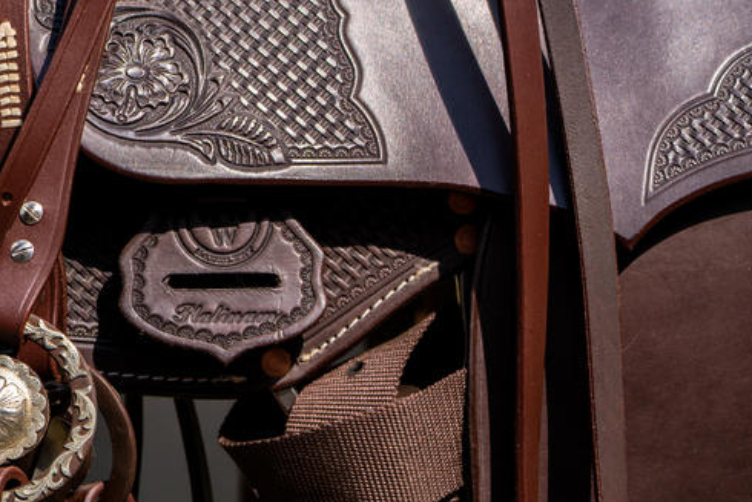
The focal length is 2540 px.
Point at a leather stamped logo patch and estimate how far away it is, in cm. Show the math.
Location: (223, 286)
Edges: (118, 293), (321, 281)
Apparent size = √((321 - 118)² + (293 - 281)²) = 203 px
Real size ≈ 7.4 cm
Depth = focal length × real size / apparent size = 2540 × 7.4 / 203 = 92.6 cm
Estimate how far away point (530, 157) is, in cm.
91.6
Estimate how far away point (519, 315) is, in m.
0.915
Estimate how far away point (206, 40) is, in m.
0.950
